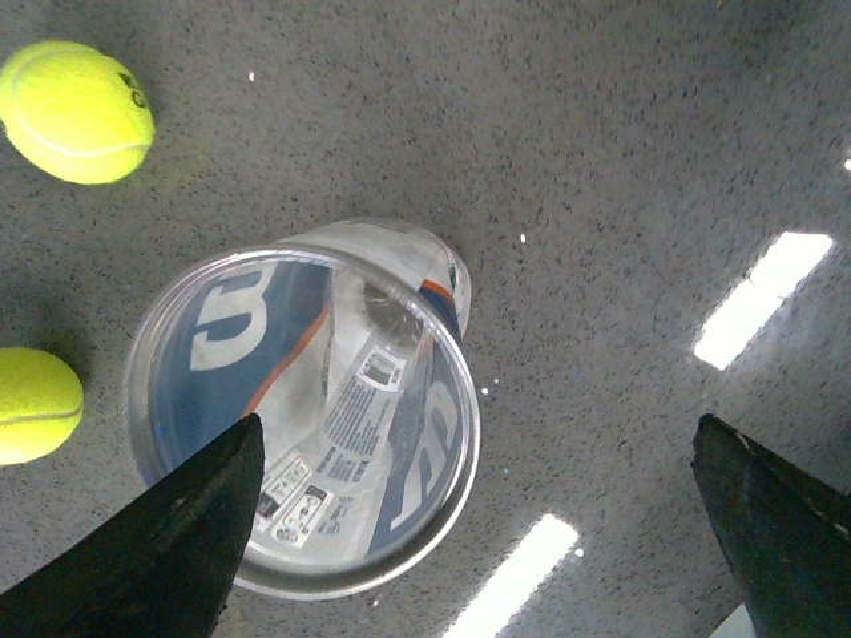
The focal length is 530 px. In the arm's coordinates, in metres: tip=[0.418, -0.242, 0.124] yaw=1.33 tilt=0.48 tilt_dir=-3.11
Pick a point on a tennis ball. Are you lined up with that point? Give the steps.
Tennis ball: at (75, 113)
Going straight down, the gripper lands at: (486, 339)
Error right in the image ≈ -0.197 m
Error up in the image ≈ 0.109 m
Image right, in the arm's axes = (cos(yaw), sin(yaw)) = (cos(1.33), sin(1.33)) = (0.238, 0.971)
Image up, in the arm's axes = (-sin(yaw), cos(yaw)) = (-0.971, 0.238)
Move = error right × image right + error up × image up = -0.197 × (0.238, 0.971) + 0.109 × (-0.971, 0.238) = (-0.153, -0.165) m
Goal = tip + move = (0.418, -0.242) + (-0.153, -0.165) = (0.265, -0.407) m
Length of the move = √((-0.153)² + (-0.165)²) = 0.225 m
Lined up (within 0.02 m)? 0.225 ≥ 0.02, so no
